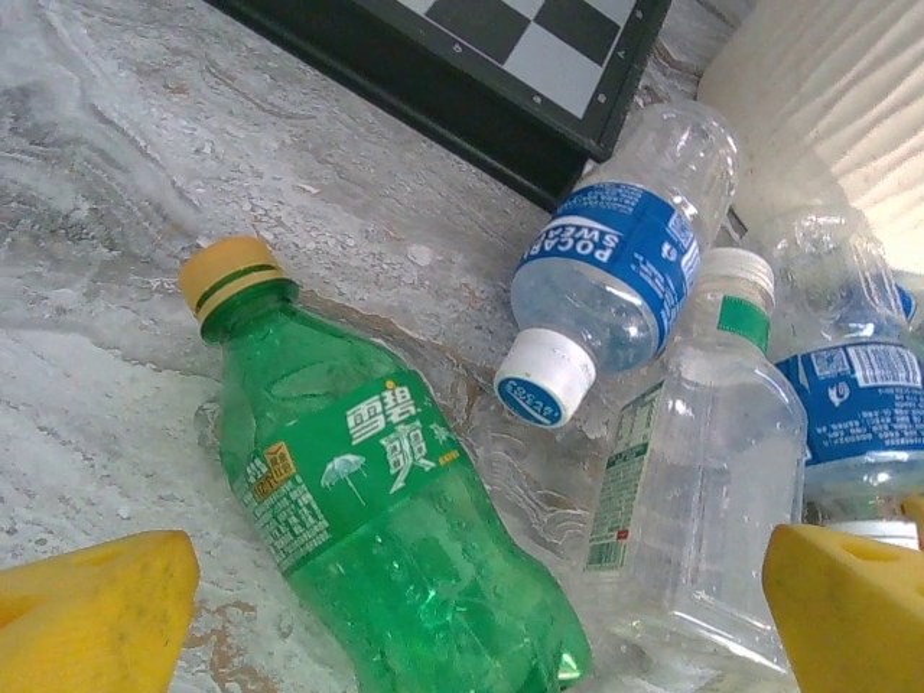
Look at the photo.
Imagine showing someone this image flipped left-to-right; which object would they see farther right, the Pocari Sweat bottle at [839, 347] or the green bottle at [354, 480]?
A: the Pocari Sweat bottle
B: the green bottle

B

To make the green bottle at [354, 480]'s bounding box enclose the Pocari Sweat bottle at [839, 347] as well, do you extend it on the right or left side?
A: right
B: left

A

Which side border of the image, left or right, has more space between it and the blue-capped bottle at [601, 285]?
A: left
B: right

A

